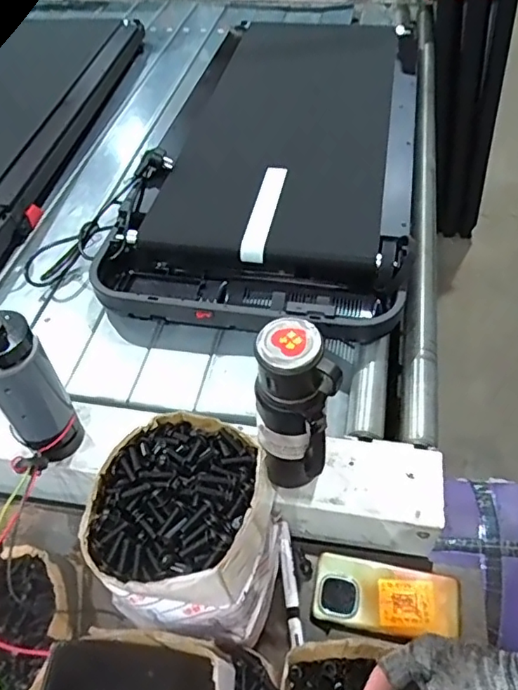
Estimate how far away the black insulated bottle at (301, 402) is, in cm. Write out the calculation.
Edges: (297, 317), (300, 487)
True size across the line of sight ≈ 18.2 cm
Size in pixels = sqrt((300 - 297)^2 + (487 - 317)^2) = 170 px
Focal length ≈ 550 px
Depth = focal length * true size / size in pixels = 550 * 18.2 / 170 = 58.9 cm
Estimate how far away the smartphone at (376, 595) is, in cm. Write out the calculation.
Edges: (314, 587), (459, 616)
True size across the line of sight ≈ 17.3 cm
Size in pixels = sqrt((459 - 314)^2 + (616 - 587)^2) = 148 px
Depth = focal length * true size / size in pixels = 550 * 17.3 / 148 = 64.3 cm
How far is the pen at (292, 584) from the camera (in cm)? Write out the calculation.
Edges: (282, 521), (297, 646)
True size across the line of sight ≈ 14.9 cm
Size in pixels = sqrt((297 - 282)^2 + (646 - 521)^2) = 126 px
Depth = focal length * true size / size in pixels = 550 * 14.9 / 126 = 65.0 cm
